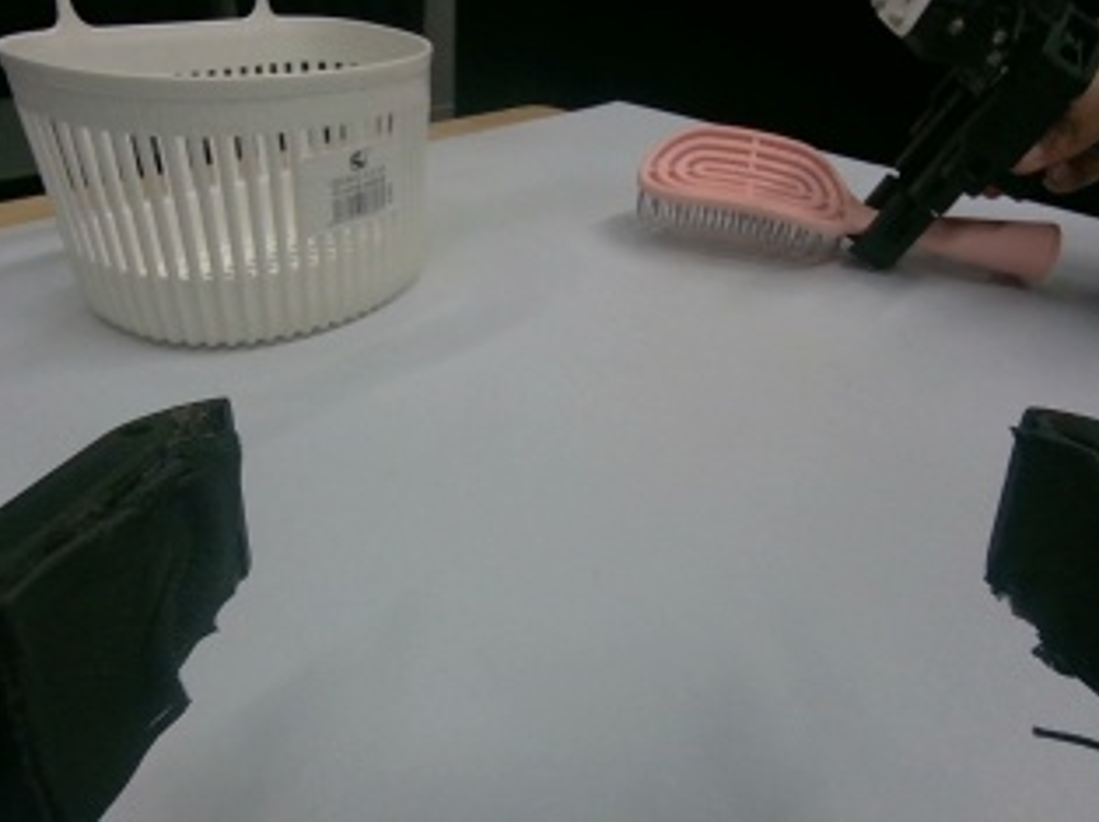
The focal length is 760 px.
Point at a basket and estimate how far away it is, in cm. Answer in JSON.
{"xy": [215, 176], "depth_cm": 25.6}
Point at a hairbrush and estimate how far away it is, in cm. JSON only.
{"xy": [750, 180], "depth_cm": 42.6}
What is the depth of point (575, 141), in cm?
60.4
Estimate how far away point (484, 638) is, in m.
0.19
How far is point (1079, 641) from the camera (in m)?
0.08
